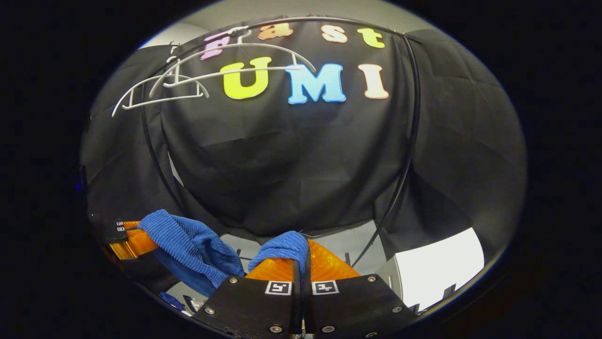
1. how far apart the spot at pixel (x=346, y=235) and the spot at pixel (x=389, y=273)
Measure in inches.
Roughly 31.4 inches.
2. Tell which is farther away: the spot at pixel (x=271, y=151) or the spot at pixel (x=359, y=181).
the spot at pixel (x=359, y=181)
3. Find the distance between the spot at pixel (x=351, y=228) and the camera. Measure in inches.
Its depth is about 47.8 inches.
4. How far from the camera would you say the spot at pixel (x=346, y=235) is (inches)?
About 45.2 inches.
